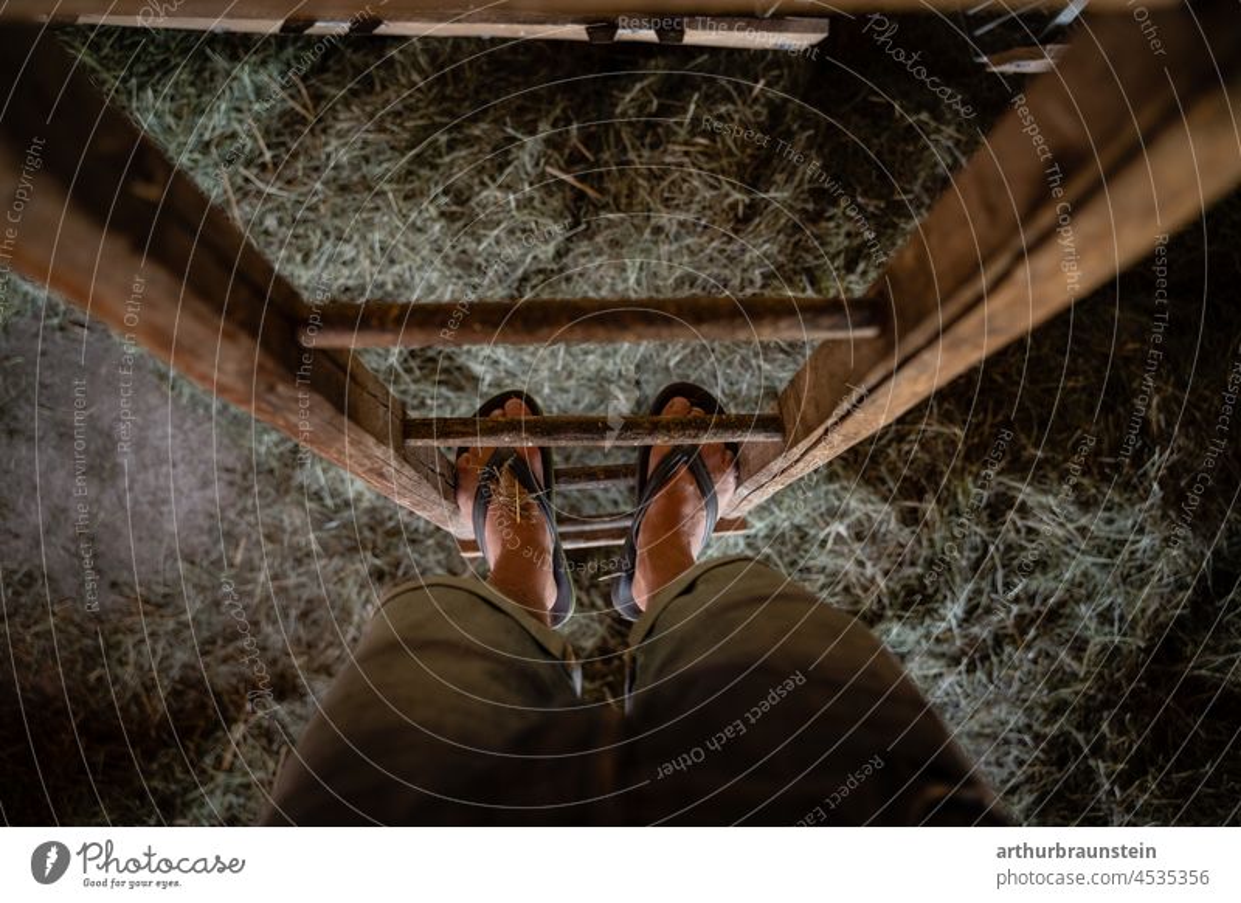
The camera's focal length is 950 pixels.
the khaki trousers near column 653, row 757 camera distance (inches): 24.3
